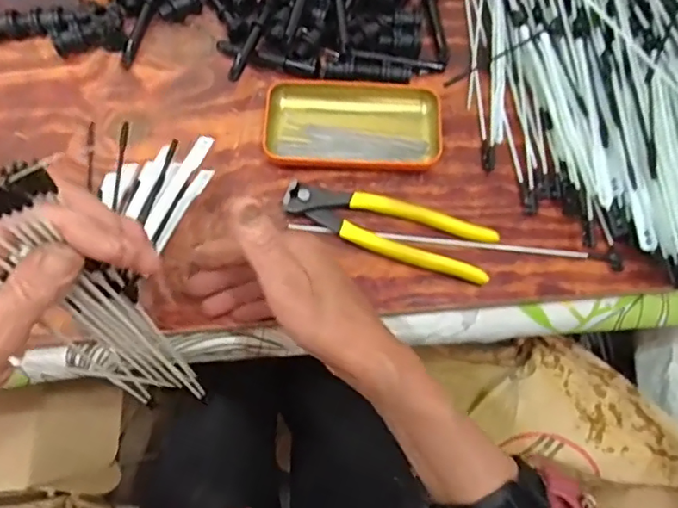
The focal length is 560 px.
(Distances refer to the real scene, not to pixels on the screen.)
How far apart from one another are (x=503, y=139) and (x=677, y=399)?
0.308m

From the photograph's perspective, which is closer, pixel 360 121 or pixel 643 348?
pixel 360 121

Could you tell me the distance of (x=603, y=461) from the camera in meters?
0.522

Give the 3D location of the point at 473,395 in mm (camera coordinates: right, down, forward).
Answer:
(141, 149, 590)

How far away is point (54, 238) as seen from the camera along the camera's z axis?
0.247m

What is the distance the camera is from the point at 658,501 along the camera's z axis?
0.839 metres

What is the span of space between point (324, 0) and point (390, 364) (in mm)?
354

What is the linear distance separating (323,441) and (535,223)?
35.4cm

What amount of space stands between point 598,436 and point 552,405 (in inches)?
1.85

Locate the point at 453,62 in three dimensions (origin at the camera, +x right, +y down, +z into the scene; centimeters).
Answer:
(10.5, -17.5, 51.4)

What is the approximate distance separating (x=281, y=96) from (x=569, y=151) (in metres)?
0.242

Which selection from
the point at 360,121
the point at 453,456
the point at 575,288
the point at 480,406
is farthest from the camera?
the point at 480,406

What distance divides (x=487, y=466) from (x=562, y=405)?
26.0 centimetres

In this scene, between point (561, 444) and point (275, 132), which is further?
point (561, 444)

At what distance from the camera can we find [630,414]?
51.4cm

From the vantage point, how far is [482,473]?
1.045 feet

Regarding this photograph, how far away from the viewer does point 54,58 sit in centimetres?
50.6

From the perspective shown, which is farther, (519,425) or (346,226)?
(519,425)

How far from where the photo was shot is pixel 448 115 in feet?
1.607

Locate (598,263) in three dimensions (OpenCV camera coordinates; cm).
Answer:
(20.7, 0.8, 44.8)

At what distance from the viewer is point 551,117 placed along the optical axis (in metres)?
0.468

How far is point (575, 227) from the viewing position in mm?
453

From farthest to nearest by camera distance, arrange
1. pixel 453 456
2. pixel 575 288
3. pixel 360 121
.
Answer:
pixel 360 121, pixel 575 288, pixel 453 456
